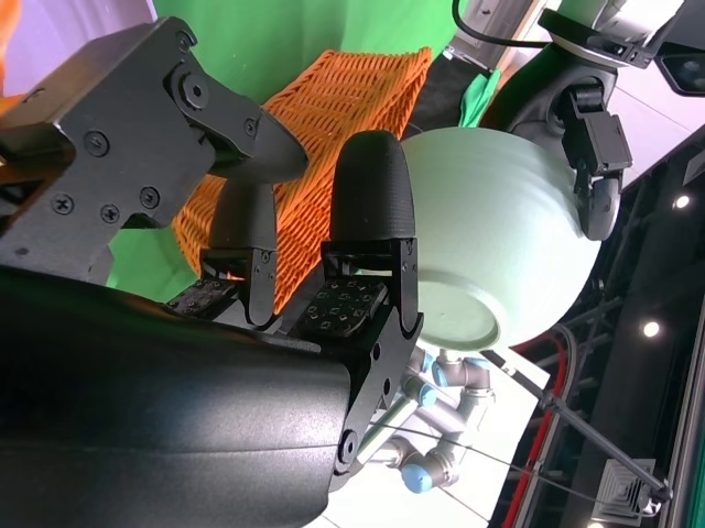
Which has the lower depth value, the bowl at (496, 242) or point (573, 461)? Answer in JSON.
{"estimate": "bowl at (496, 242)"}
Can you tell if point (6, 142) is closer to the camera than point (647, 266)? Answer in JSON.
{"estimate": true}
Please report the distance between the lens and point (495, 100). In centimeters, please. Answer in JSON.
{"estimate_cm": 34.3}
